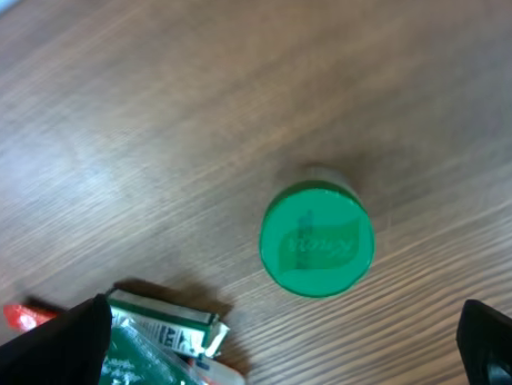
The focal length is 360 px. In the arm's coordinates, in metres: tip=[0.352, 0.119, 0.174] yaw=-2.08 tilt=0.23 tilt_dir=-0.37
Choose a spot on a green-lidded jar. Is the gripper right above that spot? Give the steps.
Green-lidded jar: at (318, 239)
Where the gripper would land: (291, 209)
Error right in the image ≈ 0.015 m
Error up in the image ≈ -0.017 m
Image right, in the arm's axes = (cos(yaw), sin(yaw)) = (cos(-2.08), sin(-2.08)) = (-0.487, -0.873)
Image up, in the arm's axes = (-sin(yaw), cos(yaw)) = (0.873, -0.487)
Move = error right × image right + error up × image up = 0.015 × (-0.487, -0.873) + (-0.017) × (0.873, -0.487) = (-0.022, -0.005) m
Goal = tip + move = (0.352, 0.119) + (-0.022, -0.005) = (0.330, 0.114) m
Distance to move = √((-0.022)² + (-0.005)²) = 0.023 m
Lined up (within 0.02 m)? 0.023 ≥ 0.02, so no
